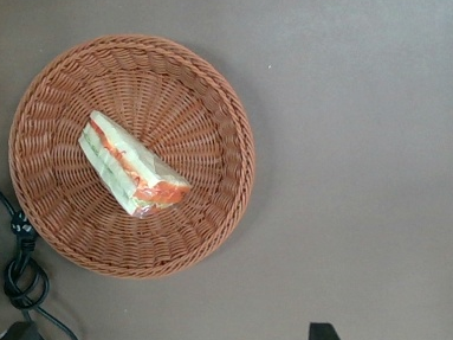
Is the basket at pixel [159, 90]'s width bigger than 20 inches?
no

